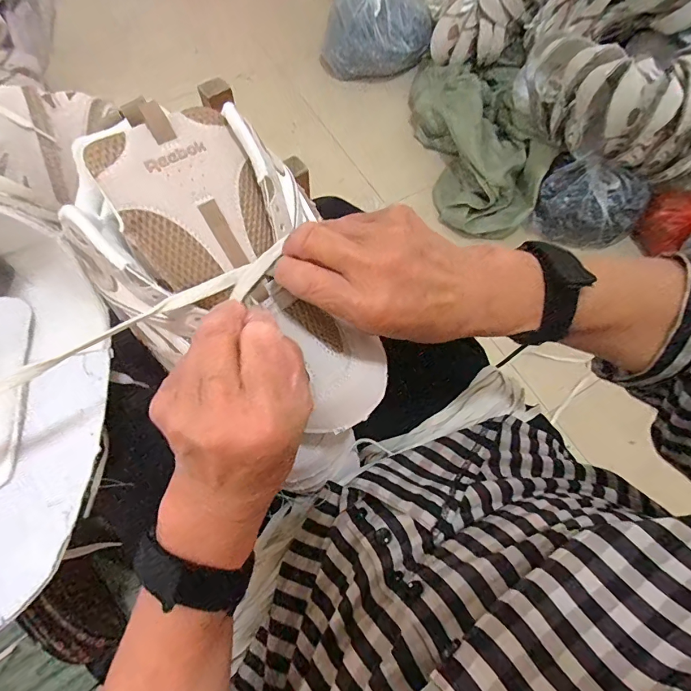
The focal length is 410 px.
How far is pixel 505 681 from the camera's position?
0.556ft

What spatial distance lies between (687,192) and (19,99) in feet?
3.819

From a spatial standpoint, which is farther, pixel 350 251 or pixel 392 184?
pixel 392 184

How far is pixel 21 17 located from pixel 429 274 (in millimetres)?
1749

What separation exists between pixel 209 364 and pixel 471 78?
46.49 inches

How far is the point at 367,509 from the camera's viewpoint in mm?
321

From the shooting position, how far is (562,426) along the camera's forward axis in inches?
32.39

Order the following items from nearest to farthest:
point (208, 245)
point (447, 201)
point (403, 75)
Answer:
point (208, 245) < point (447, 201) < point (403, 75)

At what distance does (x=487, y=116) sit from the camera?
3.555 ft

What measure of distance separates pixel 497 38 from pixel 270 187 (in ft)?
3.914

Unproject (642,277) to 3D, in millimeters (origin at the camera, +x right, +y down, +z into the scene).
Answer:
(709, -162, 992)

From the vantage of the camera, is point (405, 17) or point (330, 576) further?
point (405, 17)

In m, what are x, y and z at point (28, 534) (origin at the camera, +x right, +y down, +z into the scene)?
(-0.200, 0.119, 0.262)

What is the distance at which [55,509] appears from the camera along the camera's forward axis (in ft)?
0.871

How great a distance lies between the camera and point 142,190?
219mm

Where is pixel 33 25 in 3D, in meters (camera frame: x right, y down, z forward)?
(-0.951, -0.973, 1.262)

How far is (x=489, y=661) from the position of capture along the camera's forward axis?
175 mm

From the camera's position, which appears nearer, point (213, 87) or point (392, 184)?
point (213, 87)

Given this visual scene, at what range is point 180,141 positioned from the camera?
0.229 meters

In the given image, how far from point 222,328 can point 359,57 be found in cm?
123.1

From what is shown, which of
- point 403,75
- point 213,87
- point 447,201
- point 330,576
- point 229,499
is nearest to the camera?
point 229,499

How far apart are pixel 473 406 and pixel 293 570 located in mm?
197

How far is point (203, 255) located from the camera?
0.235m
